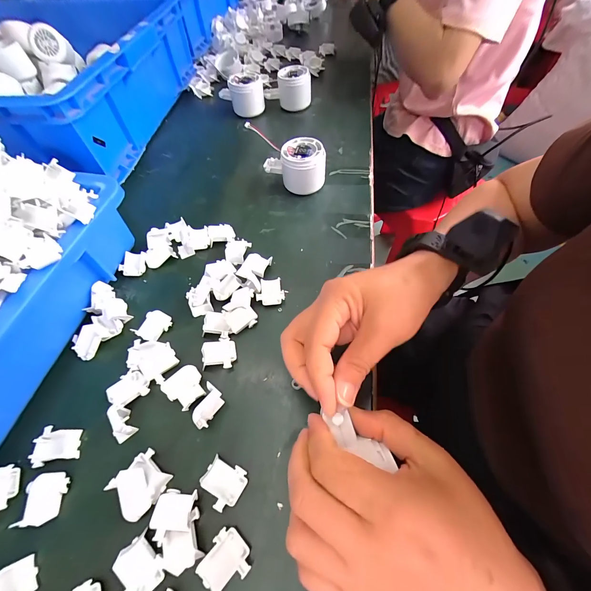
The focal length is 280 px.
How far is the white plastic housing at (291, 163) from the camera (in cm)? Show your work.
Endpoints: (263, 166), (325, 166)
Actual span ≈ 8.6 cm
Apparent span = 325 − 263 = 62 px
Depth = focal length × actual span / apparent span = 280 × 8.6 / 62 = 38.8 cm
